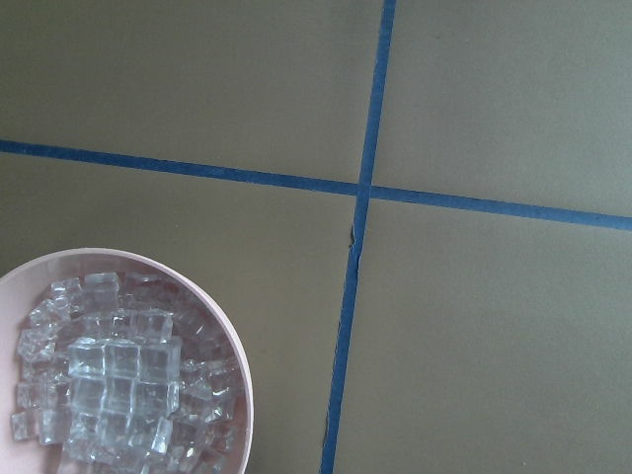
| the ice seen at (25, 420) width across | 20 mm |
